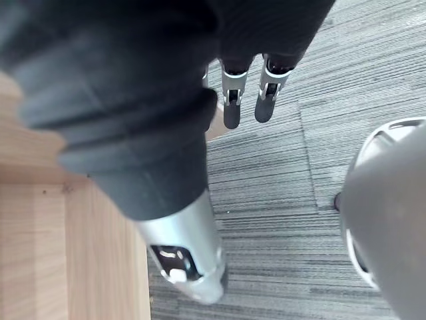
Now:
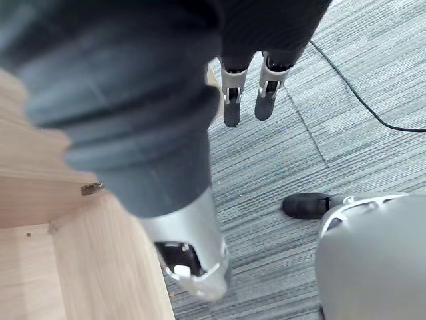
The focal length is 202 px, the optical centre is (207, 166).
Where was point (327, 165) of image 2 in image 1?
[317, 212]
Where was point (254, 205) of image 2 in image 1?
[237, 225]
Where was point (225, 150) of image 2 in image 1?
[223, 164]
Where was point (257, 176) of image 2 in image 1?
[247, 199]
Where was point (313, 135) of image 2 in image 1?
[313, 177]
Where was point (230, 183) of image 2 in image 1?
[221, 197]
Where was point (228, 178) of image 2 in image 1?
[221, 192]
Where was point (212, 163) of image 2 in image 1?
[208, 172]
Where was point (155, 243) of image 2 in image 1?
on the gripper
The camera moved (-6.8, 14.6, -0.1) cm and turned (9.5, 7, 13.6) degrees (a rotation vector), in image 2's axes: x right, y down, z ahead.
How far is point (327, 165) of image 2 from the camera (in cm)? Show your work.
In image 1: (317, 212)
Lens distortion: small
Without the rotation = (317, 212) rotated by (-9.5, -7, -13.6) degrees = (302, 220)
Parallax in y = 220 - 165 = 55 px
Pixels from centre = 220 - 166 = 54 px
Depth = (focal length · move down - pixels from centre · move ahead) / parallax = (202 · 14.6 - 54 · (-0.1)) / 55 = (2949.2 - (-5.4)) / 55 = 2954.6 / 55 = 53.7 cm
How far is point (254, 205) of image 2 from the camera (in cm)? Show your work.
In image 1: (237, 225)
Lens distortion: small
Without the rotation = (237, 225) rotated by (-9.5, -7, -13.6) degrees = (231, 256)
Parallax in y = 256 - 205 = 51 px
Pixels from centre = 256 - 166 = 90 px
Depth = (focal length · move down - pixels from centre · move ahead) / parallax = (202 · 14.6 - 90 · (-0.1)) / 51 = (2949.2 - (-9)) / 51 = 2958.2 / 51 = 58.0 cm
